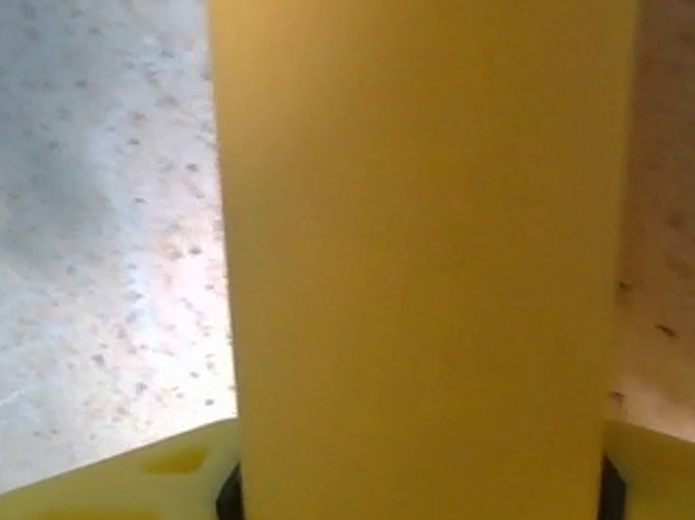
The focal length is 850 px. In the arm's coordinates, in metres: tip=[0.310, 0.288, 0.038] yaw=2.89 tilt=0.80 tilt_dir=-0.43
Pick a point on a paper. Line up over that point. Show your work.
Paper: at (426, 52)
Spot straight below the gripper: (575, 355)
Gap right in the image: about 0.016 m (as if seen from straight overhead; perspective puts the point's pixel left of the landing spot)
Gap up in the image: about 0.051 m
Image right, in the arm's axes = (cos(yaw), sin(yaw)) = (cos(2.89), sin(2.89)) = (-0.969, 0.249)
Image up, in the arm's axes = (-sin(yaw), cos(yaw)) = (-0.249, -0.969)
Move = gap right * image right + gap up * image up = 0.016 * (-0.969, 0.249) + 0.051 * (-0.249, -0.969) = (-0.028, -0.045) m
Goal = tip + move = (0.310, 0.288) + (-0.028, -0.045) = (0.282, 0.243) m
Distance to move = sqrt((-0.028)^2 + (-0.045)^2) = 0.053 m
Already lined up (within 0.02 m)? 0.053 >= 0.02, so no
